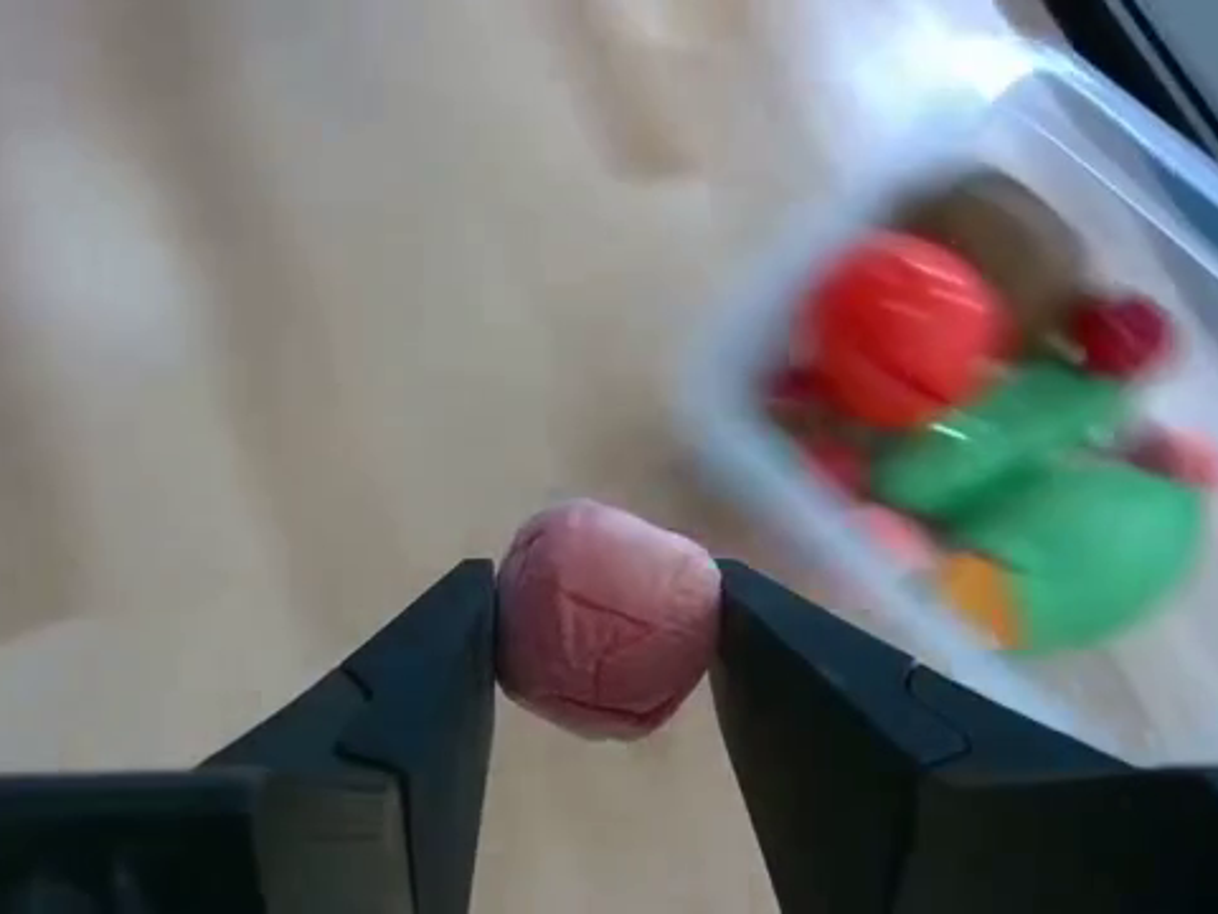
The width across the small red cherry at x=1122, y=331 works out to 31 mm.
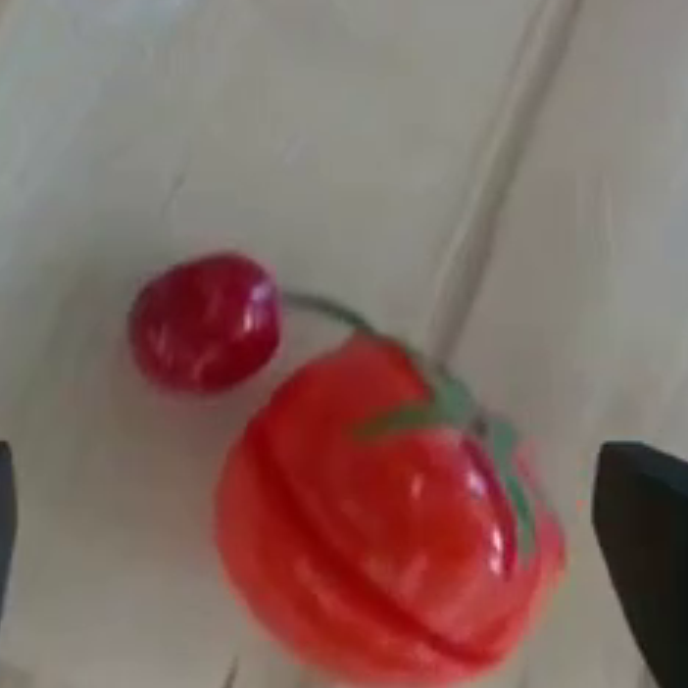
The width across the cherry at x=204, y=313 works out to 26 mm.
